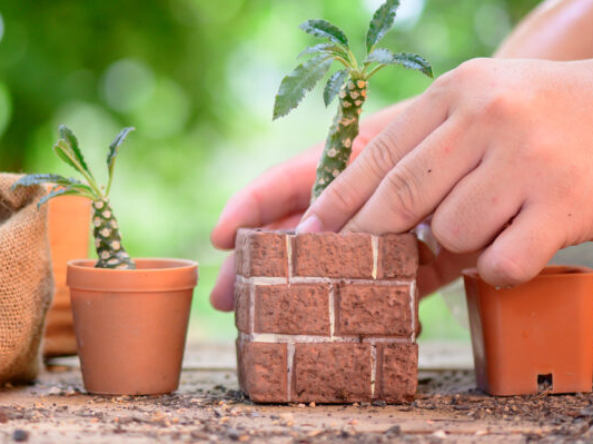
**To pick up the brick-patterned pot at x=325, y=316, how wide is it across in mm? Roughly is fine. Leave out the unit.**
77

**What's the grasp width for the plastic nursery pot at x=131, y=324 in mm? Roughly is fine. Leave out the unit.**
65

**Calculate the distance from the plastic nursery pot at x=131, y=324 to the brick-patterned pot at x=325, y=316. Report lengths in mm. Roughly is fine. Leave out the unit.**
95

